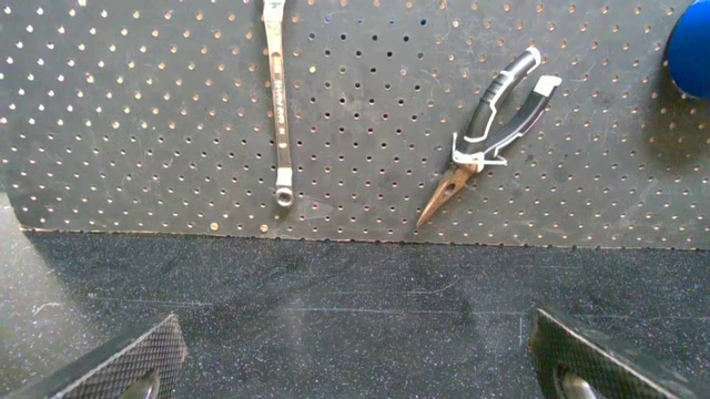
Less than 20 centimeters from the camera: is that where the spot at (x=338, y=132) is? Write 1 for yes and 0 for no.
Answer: 0
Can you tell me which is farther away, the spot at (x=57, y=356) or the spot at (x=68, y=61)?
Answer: the spot at (x=68, y=61)
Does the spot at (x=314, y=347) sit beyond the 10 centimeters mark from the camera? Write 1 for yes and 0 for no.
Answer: 1
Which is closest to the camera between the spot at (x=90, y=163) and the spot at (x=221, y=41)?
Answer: the spot at (x=221, y=41)
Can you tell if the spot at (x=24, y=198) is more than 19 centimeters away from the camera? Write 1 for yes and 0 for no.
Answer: 1
